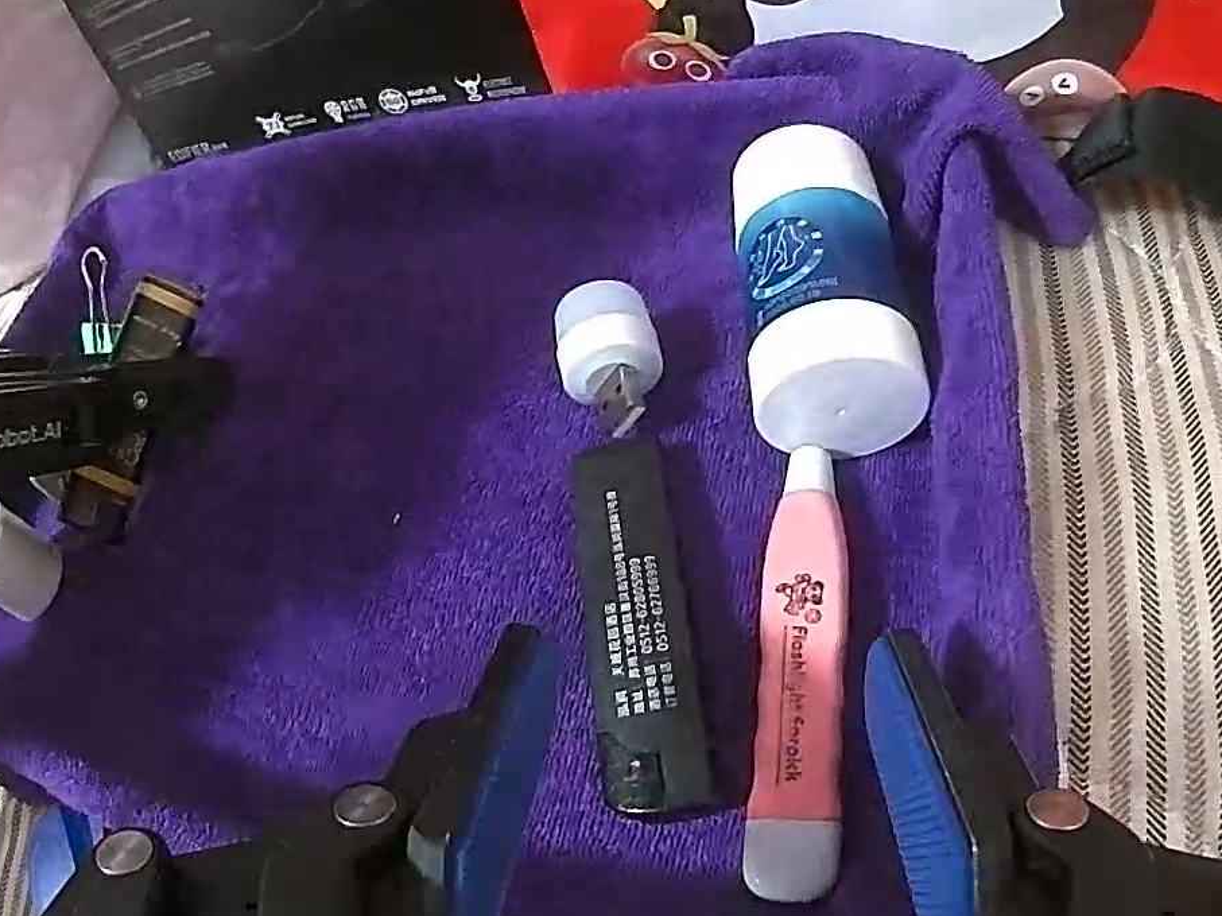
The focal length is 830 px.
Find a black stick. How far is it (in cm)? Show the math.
Pixel: (644, 641)
Edges: (586, 638), (689, 622)
Size in the image = √((689 - 586)² + (638 - 622)²) = 104 px
Physical size ≈ 2.0 cm
Distance from the camera = focal length × physical size / size in the image = 830 × 2.0 / 104 = 16.0 cm
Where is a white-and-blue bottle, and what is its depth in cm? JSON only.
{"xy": [817, 278], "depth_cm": 16.0}
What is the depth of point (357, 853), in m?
0.066
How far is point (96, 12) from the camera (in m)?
0.239
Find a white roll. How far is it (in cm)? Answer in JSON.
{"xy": [2, 554], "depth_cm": 17.6}
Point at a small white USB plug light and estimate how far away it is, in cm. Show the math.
Pixel: (608, 352)
Edges: (557, 362), (657, 340)
Size in the image = √((657 - 557)² + (362 - 340)²) = 102 px
Physical size ≈ 2.3 cm
Distance from the camera = focal length × physical size / size in the image = 830 × 2.3 / 102 = 18.7 cm
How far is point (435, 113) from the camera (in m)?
0.228
